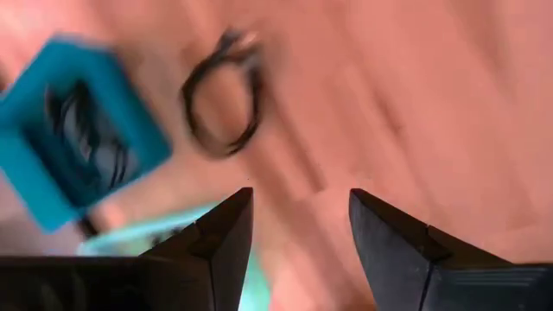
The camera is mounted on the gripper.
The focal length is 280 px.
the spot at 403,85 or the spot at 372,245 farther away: The spot at 403,85
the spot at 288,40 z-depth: 296 mm
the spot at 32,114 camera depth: 433 mm
